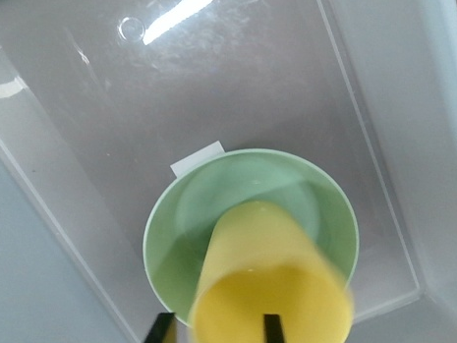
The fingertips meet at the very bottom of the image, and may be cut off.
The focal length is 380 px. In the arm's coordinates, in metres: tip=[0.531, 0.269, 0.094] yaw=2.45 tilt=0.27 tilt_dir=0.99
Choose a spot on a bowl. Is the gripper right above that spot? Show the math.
Bowl: pixel (191, 236)
Going straight down, the gripper lands at: (222, 228)
Error right in the image ≈ -0.022 m
Error up in the image ≈ -0.005 m
Image right, in the arm's axes = (cos(yaw), sin(yaw)) = (cos(2.45), sin(2.45)) = (-0.770, 0.638)
Image up, in the arm's axes = (-sin(yaw), cos(yaw)) = (-0.638, -0.770)
Move = error right * image right + error up * image up = -0.022 * (-0.770, 0.638) + (-0.005) * (-0.638, -0.770) = (0.020, -0.010) m
New position = tip + move = (0.531, 0.269) + (0.020, -0.010) = (0.551, 0.259) m
Distance to move = sqrt(0.020^2 + (-0.010)^2) = 0.022 m
Lined up (within 0.02 m)? 0.022 >= 0.02, so no
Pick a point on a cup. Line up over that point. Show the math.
Cup: pixel (269, 285)
Going straight down, the gripper lands at: (222, 228)
Error right in the image ≈ 0.029 m
Error up in the image ≈ -0.026 m
Image right, in the arm's axes = (cos(yaw), sin(yaw)) = (cos(2.45), sin(2.45)) = (-0.770, 0.638)
Image up, in the arm's axes = (-sin(yaw), cos(yaw)) = (-0.638, -0.770)
Move = error right * image right + error up * image up = 0.029 * (-0.770, 0.638) + (-0.026) * (-0.638, -0.770) = (-0.006, 0.039) m
New position = tip + move = (0.531, 0.269) + (-0.006, 0.039) = (0.525, 0.308) m
Distance to move = sqrt((-0.006)^2 + 0.039^2) = 0.039 m
Already lined up (within 0.02 m)? 0.039 >= 0.02, so no
